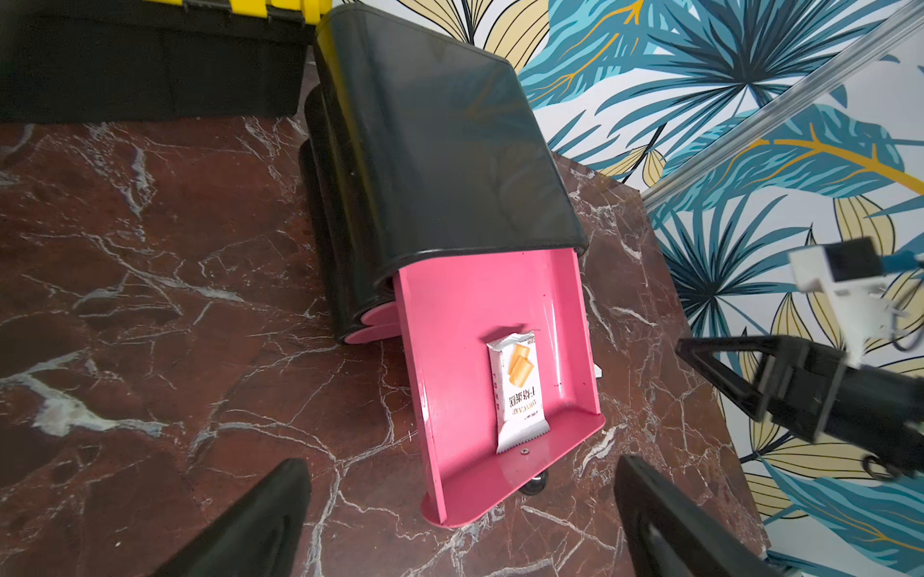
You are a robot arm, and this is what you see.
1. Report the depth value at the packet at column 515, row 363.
~26.0 cm
